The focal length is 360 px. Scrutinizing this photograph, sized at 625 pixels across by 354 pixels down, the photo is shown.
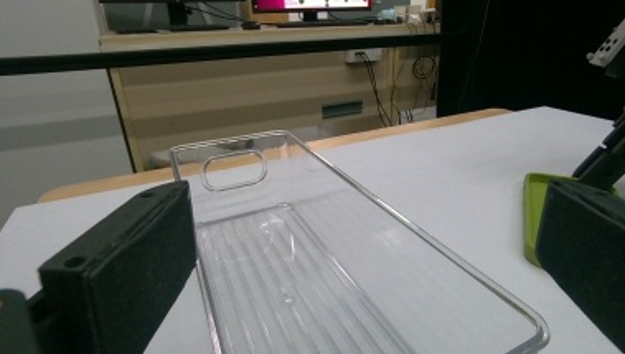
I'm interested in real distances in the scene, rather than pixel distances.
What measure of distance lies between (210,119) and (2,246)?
120.4cm

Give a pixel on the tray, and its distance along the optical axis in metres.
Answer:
(348, 302), 0.224 metres

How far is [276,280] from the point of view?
247 millimetres

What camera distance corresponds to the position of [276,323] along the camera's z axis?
0.697 ft

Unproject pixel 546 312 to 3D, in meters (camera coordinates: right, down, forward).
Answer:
(0.141, 0.081, 0.209)

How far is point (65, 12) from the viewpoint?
1117mm

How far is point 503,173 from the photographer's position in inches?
15.41

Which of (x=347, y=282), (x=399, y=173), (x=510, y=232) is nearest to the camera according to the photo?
(x=347, y=282)

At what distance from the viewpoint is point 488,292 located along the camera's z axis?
0.424ft

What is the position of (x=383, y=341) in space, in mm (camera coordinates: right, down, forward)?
(39, 90, 195)

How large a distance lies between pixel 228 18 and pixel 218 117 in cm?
75.1

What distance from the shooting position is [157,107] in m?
1.364

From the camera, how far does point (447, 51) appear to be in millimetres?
1537

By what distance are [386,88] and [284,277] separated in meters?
1.641

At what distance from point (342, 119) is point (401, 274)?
1571 millimetres

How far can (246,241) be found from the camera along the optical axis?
293 millimetres

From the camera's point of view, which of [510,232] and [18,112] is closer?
[510,232]

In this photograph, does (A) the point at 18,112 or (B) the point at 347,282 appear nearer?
(B) the point at 347,282
